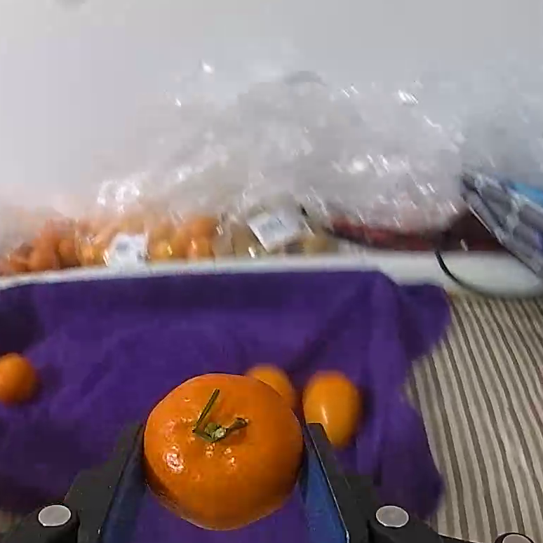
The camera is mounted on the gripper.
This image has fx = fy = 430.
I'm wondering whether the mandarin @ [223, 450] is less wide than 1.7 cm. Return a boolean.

False

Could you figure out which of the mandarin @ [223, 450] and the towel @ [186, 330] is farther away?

The towel

